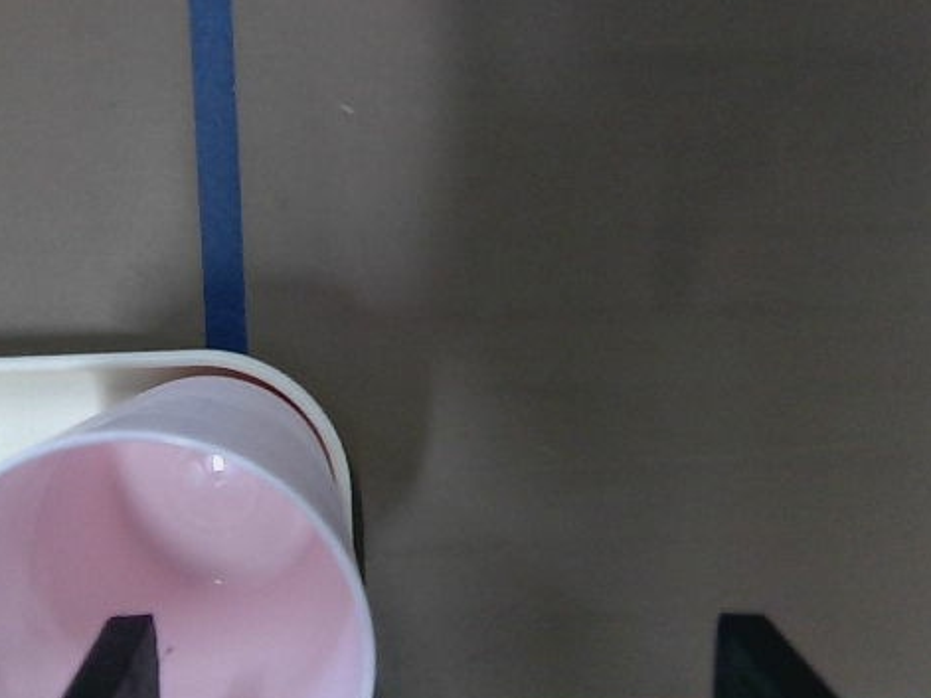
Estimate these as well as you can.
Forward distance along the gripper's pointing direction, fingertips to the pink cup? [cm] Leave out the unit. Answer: 7
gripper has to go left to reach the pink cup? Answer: Yes
